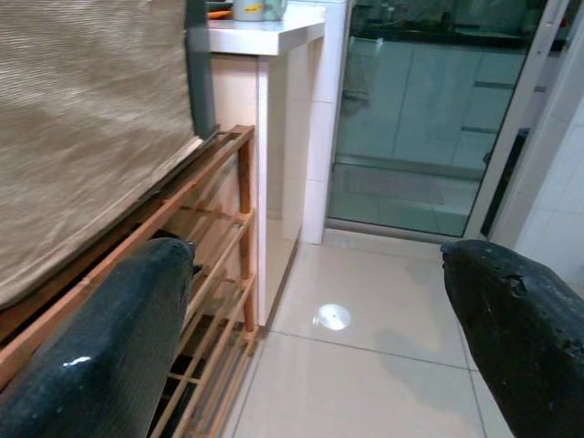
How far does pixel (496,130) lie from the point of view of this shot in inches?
46.6
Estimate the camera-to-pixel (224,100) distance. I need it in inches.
26.9
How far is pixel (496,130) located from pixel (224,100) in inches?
36.5
